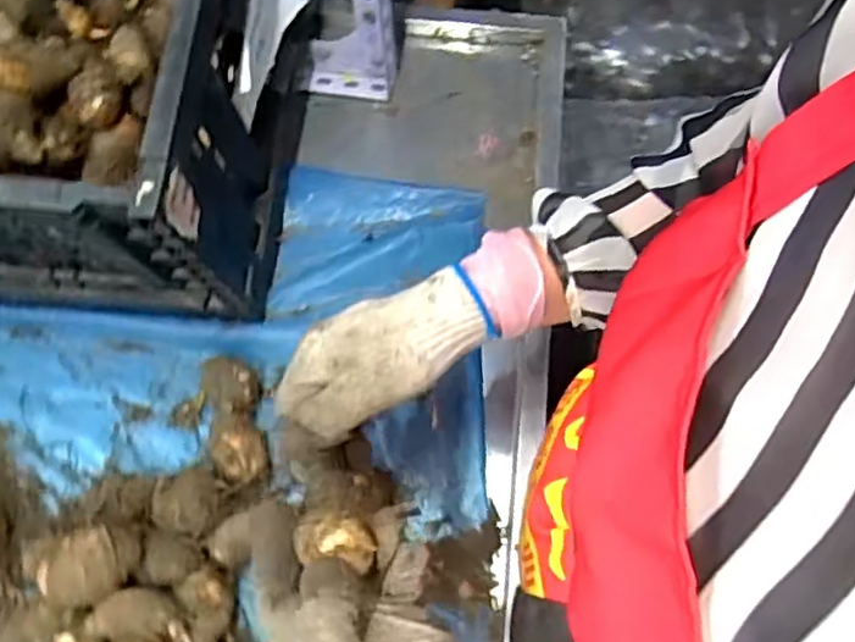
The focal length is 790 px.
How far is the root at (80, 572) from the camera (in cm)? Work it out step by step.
Opposite edges: (32, 567), (136, 567)
True size ≈ 6.6 cm
Apparent size = 136 − 32 = 104 px
Distance = focal length × true size / apparent size = 790 × 6.6 / 104 = 50.1 cm
